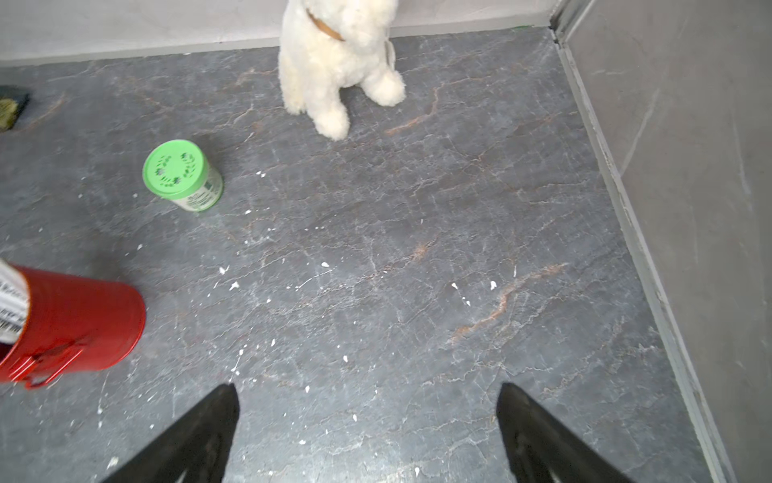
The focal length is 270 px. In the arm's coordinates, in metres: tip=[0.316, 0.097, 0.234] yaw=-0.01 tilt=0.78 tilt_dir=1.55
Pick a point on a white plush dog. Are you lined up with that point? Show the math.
White plush dog: at (336, 52)
Where the gripper would land if lowered straight down: (370, 355)
Error right in the image ~ -0.041 m
Error up in the image ~ 0.286 m
Image right, in the arm's axes = (cos(yaw), sin(yaw)) = (cos(-0.01), sin(-0.01)) = (1.000, -0.010)
Image up, in the arm's axes = (-sin(yaw), cos(yaw)) = (0.010, 1.000)
Move = error right * image right + error up * image up = -0.041 * (1.000, -0.010) + 0.286 * (0.010, 1.000) = (-0.038, 0.286) m
Target = tip + move = (0.316, 0.097) + (-0.038, 0.286) = (0.278, 0.383) m
Length of the move = sqrt((-0.038)**2 + 0.286**2) = 0.289 m
Lined up (within 0.02 m)? 0.289 >= 0.02, so no
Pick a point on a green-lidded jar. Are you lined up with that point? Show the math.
Green-lidded jar: at (181, 176)
Where the gripper would land if lowered straight down: (370, 355)
Error right in the image ~ -0.218 m
Error up in the image ~ 0.178 m
Image right, in the arm's axes = (cos(yaw), sin(yaw)) = (cos(-0.01), sin(-0.01)) = (1.000, -0.010)
Image up, in the arm's axes = (-sin(yaw), cos(yaw)) = (0.010, 1.000)
Move = error right * image right + error up * image up = -0.218 * (1.000, -0.010) + 0.178 * (0.010, 1.000) = (-0.216, 0.180) m
Target = tip + move = (0.316, 0.097) + (-0.216, 0.180) = (0.100, 0.277) m
Length of the move = sqrt((-0.216)**2 + 0.180**2) = 0.281 m
Lined up (within 0.02 m)? 0.281 >= 0.02, so no
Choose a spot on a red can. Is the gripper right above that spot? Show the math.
Red can: at (84, 326)
Where the gripper would land if lowered straight down: (370, 355)
Error right in the image ~ -0.258 m
Error up in the image ~ 0.024 m
Image right, in the arm's axes = (cos(yaw), sin(yaw)) = (cos(-0.01), sin(-0.01)) = (1.000, -0.010)
Image up, in the arm's axes = (-sin(yaw), cos(yaw)) = (0.010, 1.000)
Move = error right * image right + error up * image up = -0.258 * (1.000, -0.010) + 0.024 * (0.010, 1.000) = (-0.258, 0.027) m
Target = tip + move = (0.316, 0.097) + (-0.258, 0.027) = (0.058, 0.124) m
Length of the move = sqrt((-0.258)**2 + 0.027**2) = 0.259 m
Lined up (within 0.02 m)? 0.259 >= 0.02, so no
